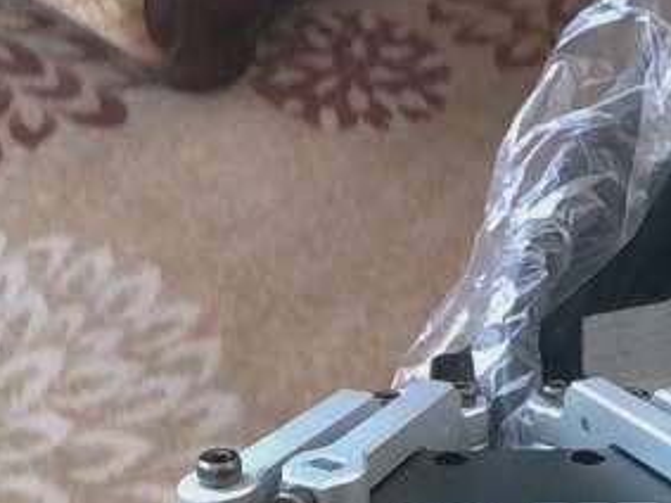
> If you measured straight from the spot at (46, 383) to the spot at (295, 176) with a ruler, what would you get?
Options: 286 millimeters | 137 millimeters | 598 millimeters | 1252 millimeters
286 millimeters
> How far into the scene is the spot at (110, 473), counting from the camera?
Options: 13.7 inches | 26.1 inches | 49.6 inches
26.1 inches
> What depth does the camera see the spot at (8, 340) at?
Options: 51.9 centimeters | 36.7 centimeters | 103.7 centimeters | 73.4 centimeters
73.4 centimeters
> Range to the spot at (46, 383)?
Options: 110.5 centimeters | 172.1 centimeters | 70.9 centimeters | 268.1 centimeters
70.9 centimeters
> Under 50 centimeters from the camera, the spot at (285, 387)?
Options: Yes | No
No
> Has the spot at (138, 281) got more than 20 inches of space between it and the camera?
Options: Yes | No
Yes
